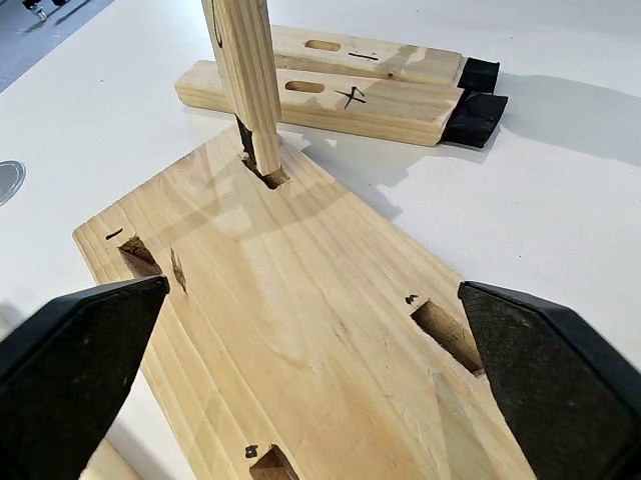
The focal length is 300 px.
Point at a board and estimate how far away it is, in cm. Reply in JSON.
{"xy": [296, 362], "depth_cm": 13.4}
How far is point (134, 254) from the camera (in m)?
0.182
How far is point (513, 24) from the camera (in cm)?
26.0
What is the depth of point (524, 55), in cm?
24.1
